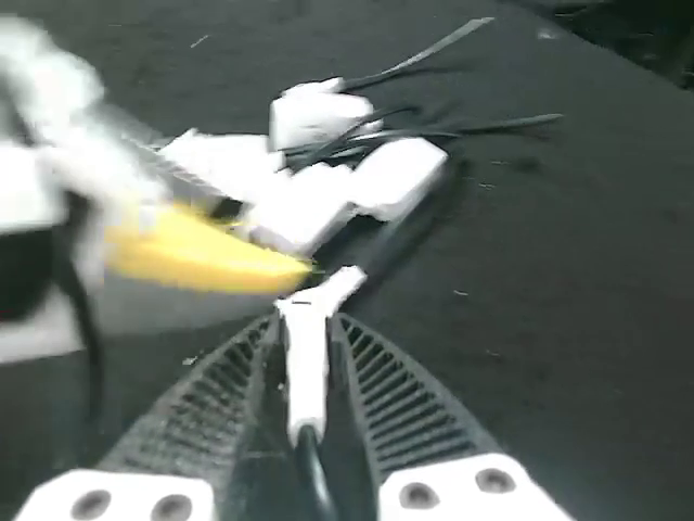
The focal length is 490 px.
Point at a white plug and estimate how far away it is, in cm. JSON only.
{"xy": [396, 174], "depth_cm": 24.6}
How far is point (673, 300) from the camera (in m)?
0.25
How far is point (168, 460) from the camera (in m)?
0.08
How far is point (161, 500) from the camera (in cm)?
7.2
